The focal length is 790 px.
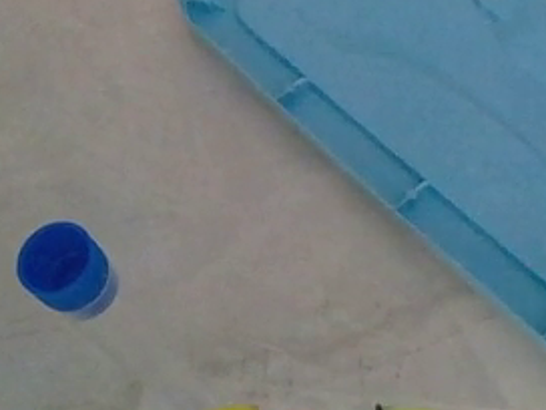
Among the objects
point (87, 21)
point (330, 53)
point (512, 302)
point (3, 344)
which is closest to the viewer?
point (512, 302)

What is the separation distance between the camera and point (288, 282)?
0.321 metres

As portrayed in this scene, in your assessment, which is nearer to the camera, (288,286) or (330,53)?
(288,286)

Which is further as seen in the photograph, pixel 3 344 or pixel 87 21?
pixel 87 21

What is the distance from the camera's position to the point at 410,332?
1.002 ft

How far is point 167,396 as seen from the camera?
1.005ft

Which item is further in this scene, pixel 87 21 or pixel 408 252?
pixel 87 21

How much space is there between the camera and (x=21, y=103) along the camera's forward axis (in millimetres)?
377

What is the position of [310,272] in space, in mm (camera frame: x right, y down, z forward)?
(15, 27, 322)

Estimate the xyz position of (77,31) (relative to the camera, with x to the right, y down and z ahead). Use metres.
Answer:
(-0.098, -0.087, 0.394)

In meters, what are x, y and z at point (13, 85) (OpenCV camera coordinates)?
(-0.125, -0.058, 0.383)

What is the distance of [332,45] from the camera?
36.4 cm

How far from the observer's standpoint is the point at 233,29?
377 millimetres

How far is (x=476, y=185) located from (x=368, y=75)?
0.237 ft

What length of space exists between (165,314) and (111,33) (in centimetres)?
15.1

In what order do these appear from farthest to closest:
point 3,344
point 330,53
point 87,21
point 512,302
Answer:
point 87,21, point 330,53, point 3,344, point 512,302

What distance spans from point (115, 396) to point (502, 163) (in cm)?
18.1

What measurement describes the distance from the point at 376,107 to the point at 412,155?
0.095ft

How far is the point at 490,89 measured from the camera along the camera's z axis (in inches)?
13.51

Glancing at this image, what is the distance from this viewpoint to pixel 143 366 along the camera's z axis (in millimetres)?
313

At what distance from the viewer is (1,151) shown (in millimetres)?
366

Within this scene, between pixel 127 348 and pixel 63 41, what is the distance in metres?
0.163

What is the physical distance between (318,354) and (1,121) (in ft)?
0.613
